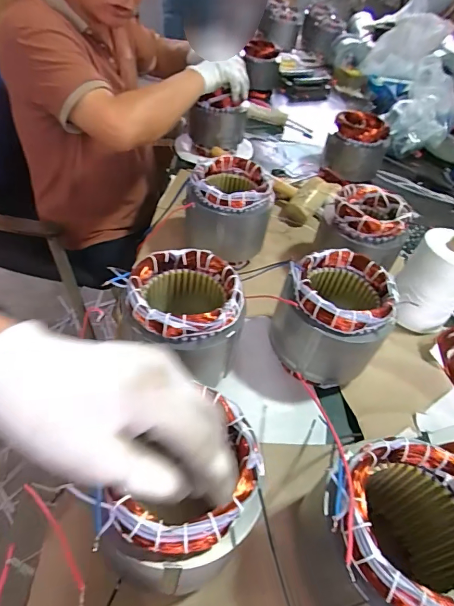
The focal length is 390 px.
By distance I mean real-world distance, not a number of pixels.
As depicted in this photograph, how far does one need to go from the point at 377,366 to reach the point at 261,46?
1374 millimetres

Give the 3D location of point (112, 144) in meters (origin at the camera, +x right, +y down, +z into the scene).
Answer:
(-0.236, -0.326, 0.799)

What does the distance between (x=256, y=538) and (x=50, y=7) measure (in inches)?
39.30

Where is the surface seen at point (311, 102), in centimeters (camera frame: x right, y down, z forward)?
(35.6, -84.7, 165.5)

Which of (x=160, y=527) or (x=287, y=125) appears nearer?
(x=160, y=527)

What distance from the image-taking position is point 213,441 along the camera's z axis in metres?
0.197

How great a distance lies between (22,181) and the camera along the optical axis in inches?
47.22

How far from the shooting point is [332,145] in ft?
3.597

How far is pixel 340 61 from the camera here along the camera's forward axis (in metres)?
2.001

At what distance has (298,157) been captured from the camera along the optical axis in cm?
121.6

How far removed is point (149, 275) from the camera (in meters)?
0.522

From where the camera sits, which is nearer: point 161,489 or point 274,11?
point 161,489

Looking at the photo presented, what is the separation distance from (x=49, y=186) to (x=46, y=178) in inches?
0.88

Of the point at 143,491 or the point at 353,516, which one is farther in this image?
the point at 353,516

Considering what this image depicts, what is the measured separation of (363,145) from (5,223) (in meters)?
0.975

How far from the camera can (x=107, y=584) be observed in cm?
38.4

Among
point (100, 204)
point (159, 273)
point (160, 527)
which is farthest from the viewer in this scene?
point (100, 204)

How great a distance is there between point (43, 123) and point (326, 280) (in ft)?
2.516

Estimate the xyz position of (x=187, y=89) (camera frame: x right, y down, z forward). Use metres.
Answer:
(-0.090, -0.482, 0.879)

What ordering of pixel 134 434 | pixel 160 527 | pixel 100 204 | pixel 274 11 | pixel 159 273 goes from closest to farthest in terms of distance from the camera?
pixel 134 434 < pixel 160 527 < pixel 159 273 < pixel 100 204 < pixel 274 11

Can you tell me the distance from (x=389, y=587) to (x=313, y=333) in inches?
10.90

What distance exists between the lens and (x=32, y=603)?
378 millimetres

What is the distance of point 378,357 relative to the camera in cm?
64.4
